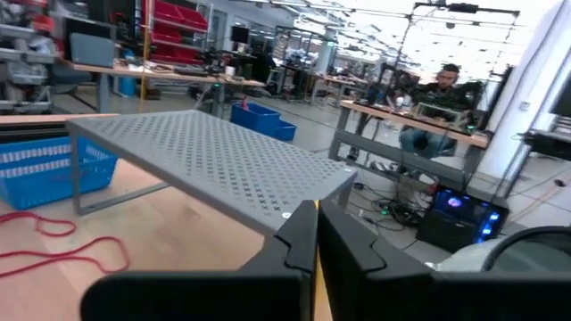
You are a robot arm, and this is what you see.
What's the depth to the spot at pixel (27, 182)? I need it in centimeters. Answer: approximately 37.0 centimeters
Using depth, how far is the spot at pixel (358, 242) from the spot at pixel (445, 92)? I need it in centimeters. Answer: approximately 290.7 centimeters
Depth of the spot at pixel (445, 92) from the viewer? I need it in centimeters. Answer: approximately 254.2 centimeters
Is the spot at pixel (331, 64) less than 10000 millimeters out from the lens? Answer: yes
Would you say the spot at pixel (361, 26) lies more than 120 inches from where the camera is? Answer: yes
